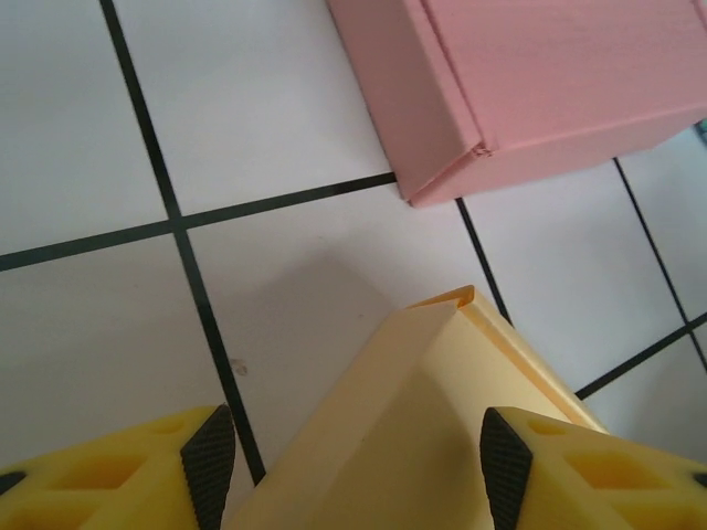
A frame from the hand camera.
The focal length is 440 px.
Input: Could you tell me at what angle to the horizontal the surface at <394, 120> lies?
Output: 87 deg.
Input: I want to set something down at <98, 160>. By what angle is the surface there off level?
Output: 0 deg.
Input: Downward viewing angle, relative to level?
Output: 64 deg.
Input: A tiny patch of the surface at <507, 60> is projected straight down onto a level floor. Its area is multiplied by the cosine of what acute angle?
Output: 1 deg.
